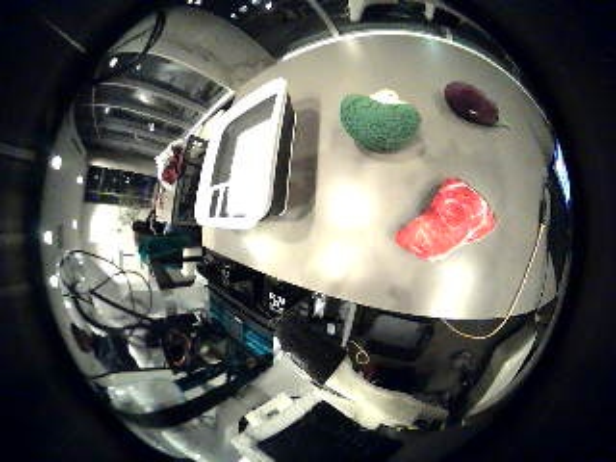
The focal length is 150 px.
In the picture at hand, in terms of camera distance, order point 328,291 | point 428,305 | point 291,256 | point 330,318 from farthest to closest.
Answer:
point 330,318 > point 291,256 > point 328,291 > point 428,305

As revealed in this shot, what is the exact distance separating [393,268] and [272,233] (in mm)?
297

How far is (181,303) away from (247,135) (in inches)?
24.90

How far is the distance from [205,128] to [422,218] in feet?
9.447

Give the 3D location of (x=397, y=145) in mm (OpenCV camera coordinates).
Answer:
(158, -142, 200)

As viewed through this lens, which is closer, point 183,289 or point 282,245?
point 282,245

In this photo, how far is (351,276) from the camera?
27.4cm

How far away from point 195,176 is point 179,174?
1.663 m

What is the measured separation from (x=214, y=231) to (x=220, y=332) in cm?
39.9

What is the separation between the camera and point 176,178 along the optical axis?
3.478 ft

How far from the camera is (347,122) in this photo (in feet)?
0.689

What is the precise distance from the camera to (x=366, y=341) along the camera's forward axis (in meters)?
0.779

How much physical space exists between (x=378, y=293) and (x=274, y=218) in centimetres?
30.3

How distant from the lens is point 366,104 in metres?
0.181

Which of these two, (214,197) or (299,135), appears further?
(214,197)

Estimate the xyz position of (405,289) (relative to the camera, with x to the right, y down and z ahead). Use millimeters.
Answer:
(183, 113, 220)

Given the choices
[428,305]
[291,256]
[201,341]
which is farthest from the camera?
[201,341]

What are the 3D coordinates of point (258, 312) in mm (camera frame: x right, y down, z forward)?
(-121, 222, 335)

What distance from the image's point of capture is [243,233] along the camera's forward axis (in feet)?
1.466

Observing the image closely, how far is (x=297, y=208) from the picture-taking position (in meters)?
0.348

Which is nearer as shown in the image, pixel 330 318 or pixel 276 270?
pixel 276 270

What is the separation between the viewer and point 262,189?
0.743 feet

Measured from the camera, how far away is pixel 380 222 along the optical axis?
0.254 metres
